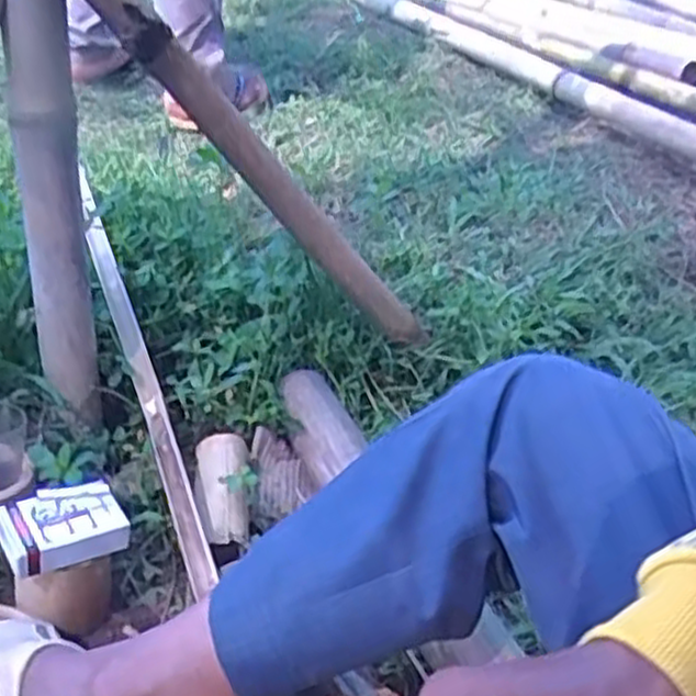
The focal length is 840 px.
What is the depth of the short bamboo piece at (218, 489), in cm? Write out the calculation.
Opposite edges: (222, 433), (222, 545)
Actual size ≈ 11.5 cm
Size in the image = 545 - 433 = 112 px
Distance from the camera = focal length · actual size / size in the image = 840 · 11.5 / 112 = 86.2 cm
